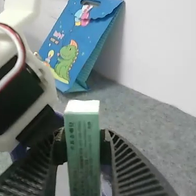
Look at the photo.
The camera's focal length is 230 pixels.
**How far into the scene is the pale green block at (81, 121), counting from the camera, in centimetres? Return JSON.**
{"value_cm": 11.2}

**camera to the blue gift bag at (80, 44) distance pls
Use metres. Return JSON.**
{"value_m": 0.615}

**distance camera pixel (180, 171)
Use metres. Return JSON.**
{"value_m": 0.350}

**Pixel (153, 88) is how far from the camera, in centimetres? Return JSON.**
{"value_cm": 54.7}

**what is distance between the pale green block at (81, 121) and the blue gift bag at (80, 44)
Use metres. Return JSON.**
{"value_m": 0.527}

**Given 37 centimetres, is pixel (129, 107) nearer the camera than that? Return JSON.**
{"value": false}

